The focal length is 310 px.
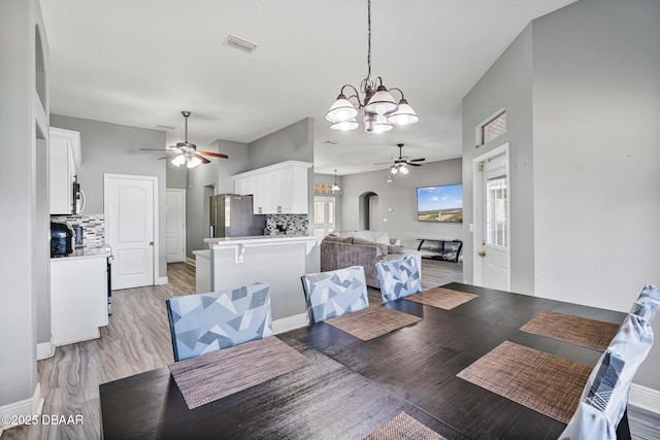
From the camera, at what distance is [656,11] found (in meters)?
2.25

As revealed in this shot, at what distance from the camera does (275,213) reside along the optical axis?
241 inches

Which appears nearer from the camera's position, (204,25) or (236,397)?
(236,397)

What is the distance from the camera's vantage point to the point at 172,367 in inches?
47.6

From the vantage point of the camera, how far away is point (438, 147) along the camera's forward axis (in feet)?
26.0

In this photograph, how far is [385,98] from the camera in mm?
1849

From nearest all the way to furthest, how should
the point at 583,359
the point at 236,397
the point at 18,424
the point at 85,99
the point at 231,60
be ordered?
the point at 236,397, the point at 583,359, the point at 18,424, the point at 231,60, the point at 85,99

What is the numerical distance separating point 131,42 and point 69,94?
213 centimetres

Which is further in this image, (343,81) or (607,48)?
(343,81)

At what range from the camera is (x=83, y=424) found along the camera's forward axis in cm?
212

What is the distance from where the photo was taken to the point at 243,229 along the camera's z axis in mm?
6559

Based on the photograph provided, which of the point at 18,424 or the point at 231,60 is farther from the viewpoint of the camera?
the point at 231,60

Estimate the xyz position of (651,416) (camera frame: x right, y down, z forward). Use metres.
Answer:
(2.21, 1.36, 2.16)

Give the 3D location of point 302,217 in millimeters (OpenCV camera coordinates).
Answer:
(-513, -39, 5887)

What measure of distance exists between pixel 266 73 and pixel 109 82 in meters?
2.06

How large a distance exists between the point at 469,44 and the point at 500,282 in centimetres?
248

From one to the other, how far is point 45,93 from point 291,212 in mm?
3485

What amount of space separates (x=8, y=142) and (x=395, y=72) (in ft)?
11.8

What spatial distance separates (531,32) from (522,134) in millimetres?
864

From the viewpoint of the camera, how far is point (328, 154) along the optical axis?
8547 millimetres

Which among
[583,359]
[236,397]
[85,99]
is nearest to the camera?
[236,397]

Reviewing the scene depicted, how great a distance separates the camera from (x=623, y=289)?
2361 millimetres

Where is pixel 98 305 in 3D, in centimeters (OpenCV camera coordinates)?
(-265, 98, 358)
